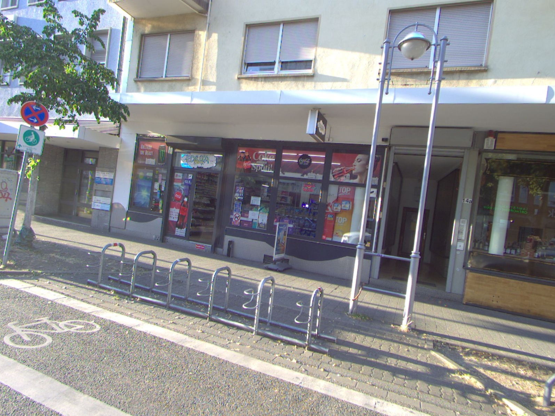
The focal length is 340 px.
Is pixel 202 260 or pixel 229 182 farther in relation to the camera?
pixel 229 182

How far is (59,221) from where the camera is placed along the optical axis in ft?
41.0

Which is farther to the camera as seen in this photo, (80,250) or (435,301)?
(80,250)

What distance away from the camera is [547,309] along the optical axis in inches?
270

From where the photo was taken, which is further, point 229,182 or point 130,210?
point 130,210

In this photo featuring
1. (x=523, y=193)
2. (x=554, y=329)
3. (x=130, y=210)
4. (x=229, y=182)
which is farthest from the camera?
(x=523, y=193)

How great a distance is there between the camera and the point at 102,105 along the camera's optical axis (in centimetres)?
662

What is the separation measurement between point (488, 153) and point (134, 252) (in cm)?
856

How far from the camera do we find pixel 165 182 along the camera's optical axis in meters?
10.7

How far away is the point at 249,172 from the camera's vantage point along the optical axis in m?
9.63

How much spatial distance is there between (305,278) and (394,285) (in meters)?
2.08

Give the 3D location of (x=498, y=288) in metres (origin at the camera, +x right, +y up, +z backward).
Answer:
(4.63, -1.64, -7.17)

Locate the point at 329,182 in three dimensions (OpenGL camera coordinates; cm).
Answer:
(133, 63, -872)

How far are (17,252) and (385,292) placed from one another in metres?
7.60

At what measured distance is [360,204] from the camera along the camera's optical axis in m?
8.50

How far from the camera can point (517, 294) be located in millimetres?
7047

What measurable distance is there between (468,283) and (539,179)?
2.48 metres

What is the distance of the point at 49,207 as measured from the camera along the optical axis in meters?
13.6

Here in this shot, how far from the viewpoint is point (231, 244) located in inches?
380

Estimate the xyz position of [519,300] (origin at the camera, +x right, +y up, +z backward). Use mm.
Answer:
(4967, -1824, -7018)

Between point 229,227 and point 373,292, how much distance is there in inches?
171

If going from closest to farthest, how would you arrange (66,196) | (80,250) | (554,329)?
(554,329) < (80,250) < (66,196)

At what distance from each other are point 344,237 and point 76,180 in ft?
38.8
